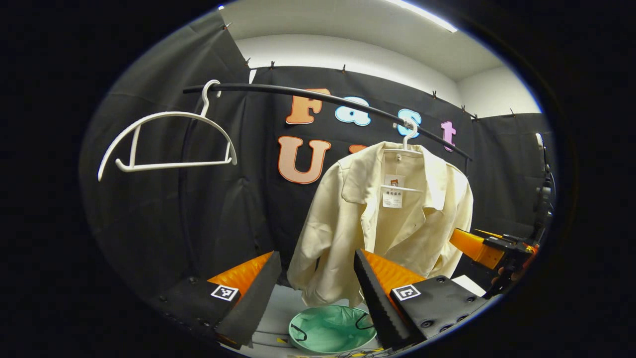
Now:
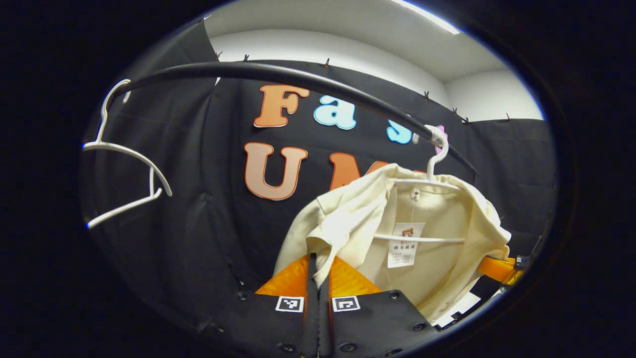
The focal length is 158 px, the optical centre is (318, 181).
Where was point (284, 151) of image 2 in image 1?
[311, 143]
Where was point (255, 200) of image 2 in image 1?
[285, 184]
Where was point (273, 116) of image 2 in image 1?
[301, 114]
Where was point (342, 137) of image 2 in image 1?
[359, 132]
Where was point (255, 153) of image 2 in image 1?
[287, 145]
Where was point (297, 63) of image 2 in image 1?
[318, 69]
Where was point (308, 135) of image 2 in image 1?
[331, 131]
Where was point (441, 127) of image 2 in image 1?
[449, 123]
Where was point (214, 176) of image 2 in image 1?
[251, 164]
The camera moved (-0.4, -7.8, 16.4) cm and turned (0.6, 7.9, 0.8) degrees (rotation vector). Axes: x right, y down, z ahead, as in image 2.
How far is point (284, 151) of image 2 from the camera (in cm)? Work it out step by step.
Match in image 1: (311, 143)
Lens distortion: small
With the camera's turn undone = (311, 143) rotated by (-0.6, -7.9, -0.8) degrees = (288, 144)
Disparity in y = 144 - 151 = -7 px, too small to triangulate
Depth ≈ 73.2 cm
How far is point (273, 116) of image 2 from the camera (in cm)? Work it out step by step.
Match in image 1: (301, 114)
Lens distortion: too large to triangulate
Depth ≈ 71.9 cm
